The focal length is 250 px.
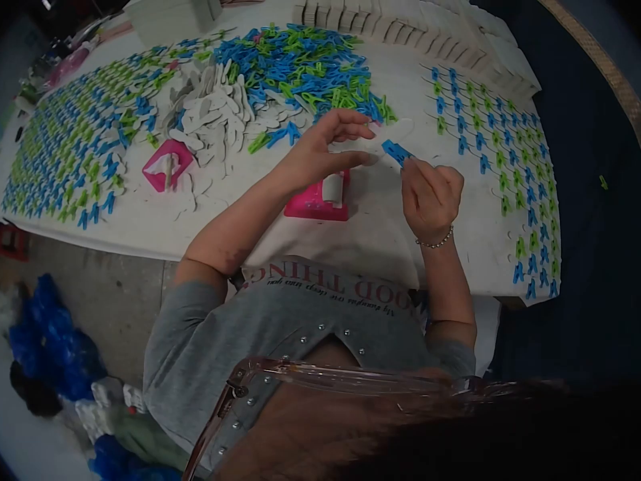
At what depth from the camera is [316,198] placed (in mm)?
423

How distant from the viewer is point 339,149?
18.17 inches

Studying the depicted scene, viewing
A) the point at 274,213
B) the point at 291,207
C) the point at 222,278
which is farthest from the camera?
the point at 291,207

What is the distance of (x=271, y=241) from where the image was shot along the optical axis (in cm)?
43.8

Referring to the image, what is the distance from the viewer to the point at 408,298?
32.0cm

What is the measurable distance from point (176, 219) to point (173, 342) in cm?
32.2

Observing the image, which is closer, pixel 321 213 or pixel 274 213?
pixel 274 213

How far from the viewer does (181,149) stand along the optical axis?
432mm

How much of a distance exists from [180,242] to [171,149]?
202 mm

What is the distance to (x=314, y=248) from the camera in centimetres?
43.9

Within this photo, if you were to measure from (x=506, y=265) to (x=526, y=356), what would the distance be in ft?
1.337

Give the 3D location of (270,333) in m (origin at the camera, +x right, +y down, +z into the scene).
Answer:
(-0.048, 0.088, 0.220)

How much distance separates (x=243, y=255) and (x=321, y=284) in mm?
136

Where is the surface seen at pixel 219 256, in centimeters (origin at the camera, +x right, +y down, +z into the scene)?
(-14.2, 2.1, 32.6)

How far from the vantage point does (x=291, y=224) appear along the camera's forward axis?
45.1 cm

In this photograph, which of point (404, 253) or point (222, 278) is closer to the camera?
point (222, 278)

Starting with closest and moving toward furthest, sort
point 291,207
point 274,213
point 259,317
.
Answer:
point 259,317 → point 274,213 → point 291,207

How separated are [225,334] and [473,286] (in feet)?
1.615

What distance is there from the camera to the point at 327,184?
0.428m

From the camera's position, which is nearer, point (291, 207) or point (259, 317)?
point (259, 317)

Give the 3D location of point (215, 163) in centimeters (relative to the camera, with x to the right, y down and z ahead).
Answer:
(-21.2, -15.7, 45.0)

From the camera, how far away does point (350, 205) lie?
458mm

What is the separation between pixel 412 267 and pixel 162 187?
0.530 metres
